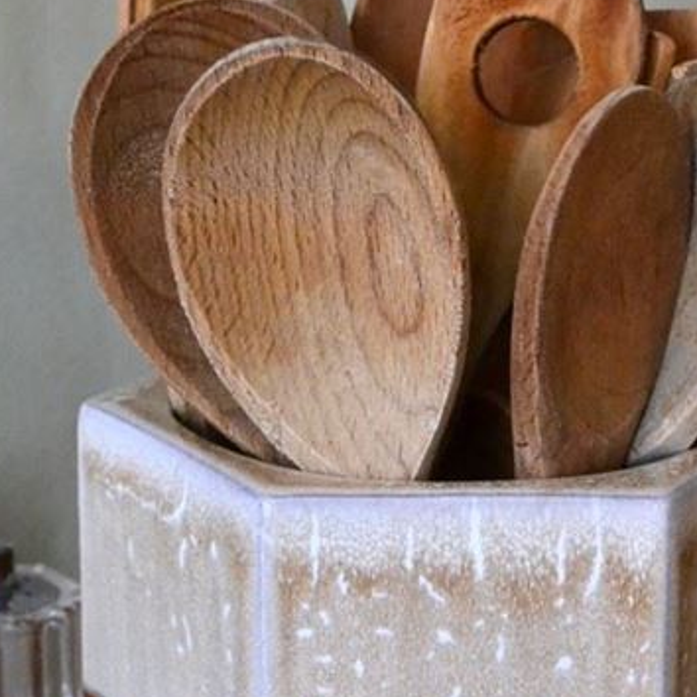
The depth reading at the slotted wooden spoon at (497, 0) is 24.9 in.
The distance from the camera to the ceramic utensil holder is 23.4 in.
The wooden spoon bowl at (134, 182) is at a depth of 25.2 in.
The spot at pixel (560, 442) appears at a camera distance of 23.9 in.
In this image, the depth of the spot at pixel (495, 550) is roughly 23.3 in.
